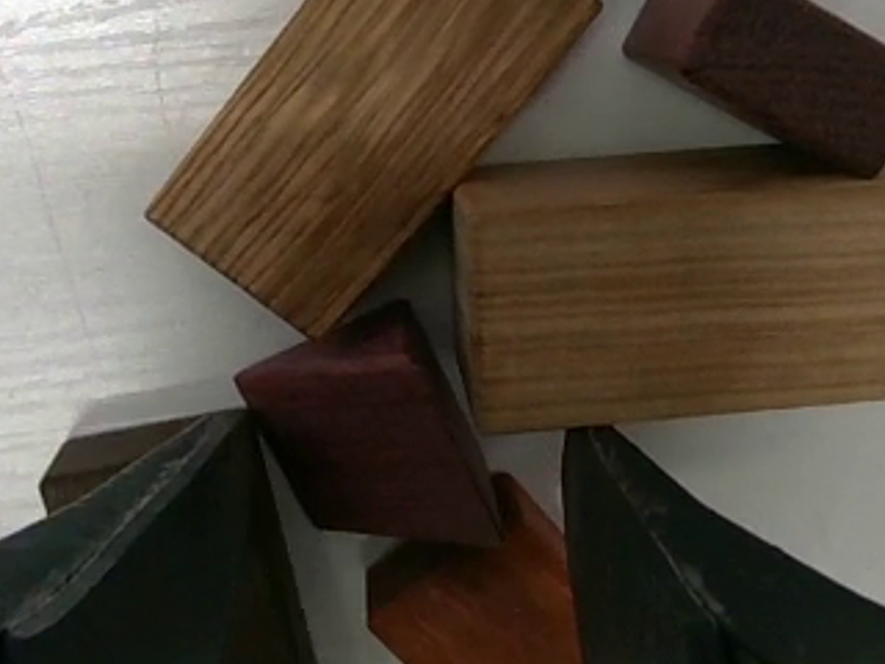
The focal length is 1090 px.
(1) Which side of the tan bar do I nudge, left or right, so it ends up closer to the middle of the image?
Solution: right
(2) If sunlight bounced off a mirror at the tan bar and landed on the reddish-brown cube at (x=488, y=623), which way in the frame would the reflected light travel, left or right?
Solution: left
